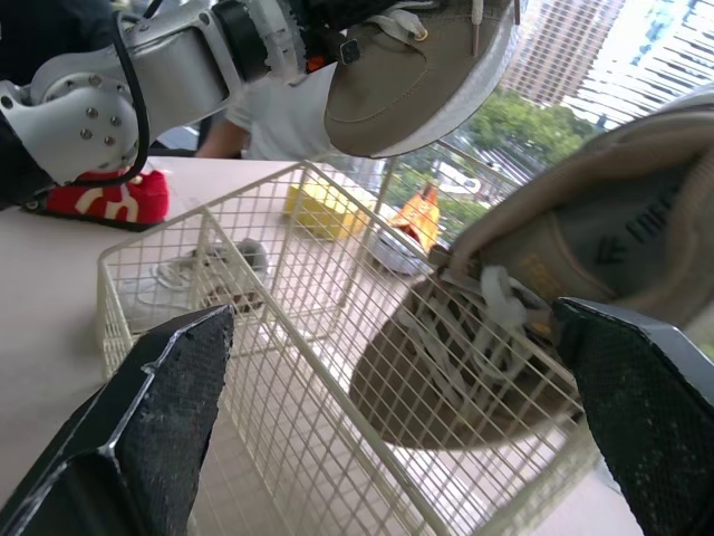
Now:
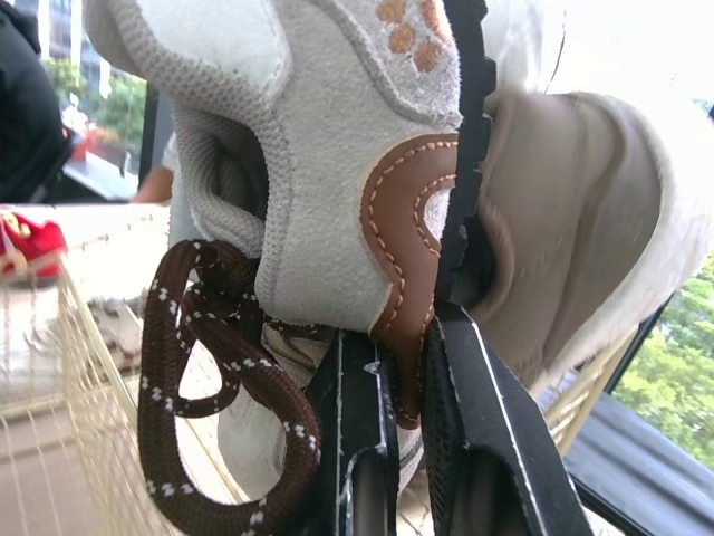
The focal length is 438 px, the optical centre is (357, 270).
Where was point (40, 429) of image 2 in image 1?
hidden
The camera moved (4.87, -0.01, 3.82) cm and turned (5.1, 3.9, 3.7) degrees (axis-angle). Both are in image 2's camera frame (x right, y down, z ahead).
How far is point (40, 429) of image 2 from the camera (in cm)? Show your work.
Same point in image 1: hidden, so can't triangulate
Estimated depth ≈ 30.9 cm
